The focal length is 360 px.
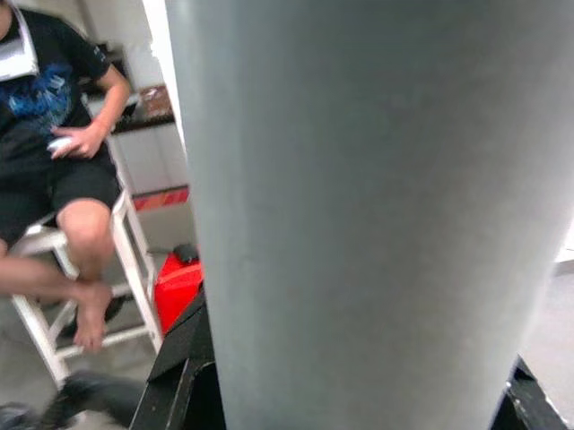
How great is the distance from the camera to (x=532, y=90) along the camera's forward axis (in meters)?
0.039

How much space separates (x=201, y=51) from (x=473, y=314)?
0.050 metres

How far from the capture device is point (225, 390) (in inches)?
2.43

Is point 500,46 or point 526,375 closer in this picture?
point 500,46

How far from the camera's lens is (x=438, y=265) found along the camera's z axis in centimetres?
4.6

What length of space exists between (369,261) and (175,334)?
0.161 feet

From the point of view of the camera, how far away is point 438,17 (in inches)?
1.45

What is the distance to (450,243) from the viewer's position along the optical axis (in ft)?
0.148

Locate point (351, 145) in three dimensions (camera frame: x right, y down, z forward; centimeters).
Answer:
(0.8, -0.7, 4.1)

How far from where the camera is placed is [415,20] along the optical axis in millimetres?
37

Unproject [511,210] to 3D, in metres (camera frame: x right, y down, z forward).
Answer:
(0.028, 0.000, 0.044)

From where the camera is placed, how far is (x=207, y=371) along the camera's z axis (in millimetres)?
65

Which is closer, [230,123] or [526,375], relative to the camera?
[230,123]

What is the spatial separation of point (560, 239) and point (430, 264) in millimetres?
20

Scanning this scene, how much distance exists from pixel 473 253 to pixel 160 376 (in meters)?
0.057

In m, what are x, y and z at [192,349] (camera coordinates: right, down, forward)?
(-0.017, 0.026, 0.067)

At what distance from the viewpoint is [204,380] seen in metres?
0.065

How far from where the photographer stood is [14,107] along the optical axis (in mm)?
988

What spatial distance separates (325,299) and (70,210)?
1.150 meters
